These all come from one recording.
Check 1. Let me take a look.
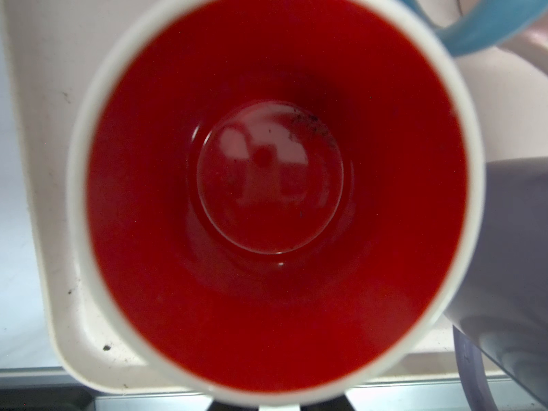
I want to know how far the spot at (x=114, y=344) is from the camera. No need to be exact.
14 centimeters
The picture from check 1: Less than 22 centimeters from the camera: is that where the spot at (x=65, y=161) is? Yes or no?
yes
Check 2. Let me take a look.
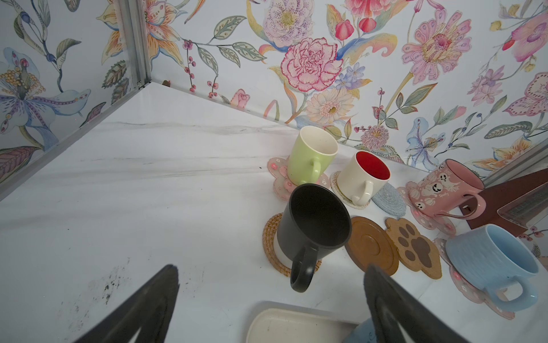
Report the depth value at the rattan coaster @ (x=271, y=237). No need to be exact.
32 centimeters
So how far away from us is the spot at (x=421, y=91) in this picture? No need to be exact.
54 centimeters
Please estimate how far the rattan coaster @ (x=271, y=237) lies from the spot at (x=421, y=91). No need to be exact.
57 centimeters
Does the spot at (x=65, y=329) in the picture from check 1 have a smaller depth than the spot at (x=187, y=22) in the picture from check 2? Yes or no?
yes
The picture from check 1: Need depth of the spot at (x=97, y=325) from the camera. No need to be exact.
14 centimeters
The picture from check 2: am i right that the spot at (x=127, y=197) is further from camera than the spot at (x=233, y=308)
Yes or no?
yes
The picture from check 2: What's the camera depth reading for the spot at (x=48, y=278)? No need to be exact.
21 centimeters
